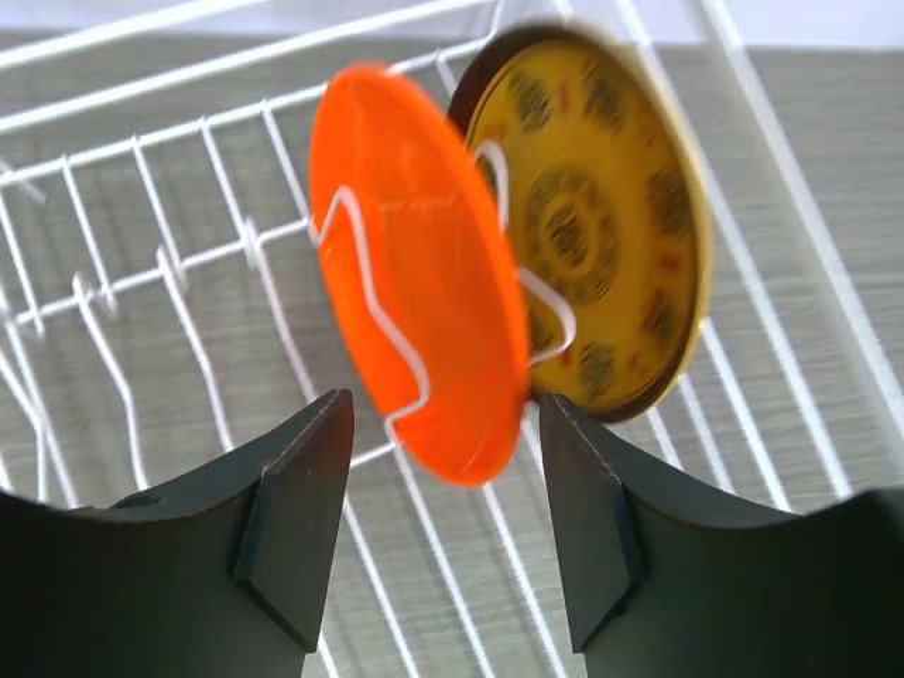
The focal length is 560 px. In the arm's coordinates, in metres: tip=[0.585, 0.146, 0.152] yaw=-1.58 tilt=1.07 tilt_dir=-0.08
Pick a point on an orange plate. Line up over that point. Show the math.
Orange plate: at (384, 144)
Spot straight below the gripper: (428, 413)
Offset right in the image: about -0.018 m
Offset up in the image: about 0.084 m
Image right, in the arm's axes = (cos(yaw), sin(yaw)) = (cos(-1.58), sin(-1.58)) = (-0.009, -1.000)
Image up, in the arm's axes = (-sin(yaw), cos(yaw)) = (1.000, -0.009)
Move = offset right * image right + offset up * image up = -0.018 * (-0.009, -1.000) + 0.084 * (1.000, -0.009) = (0.084, 0.017) m
Target = tip + move = (0.585, 0.146) + (0.084, 0.017) = (0.669, 0.163) m
Length of the move = sqrt(0.084^2 + 0.017^2) = 0.086 m
Lined up to begin with (within 0.02 m)? 0.086 >= 0.02, so no
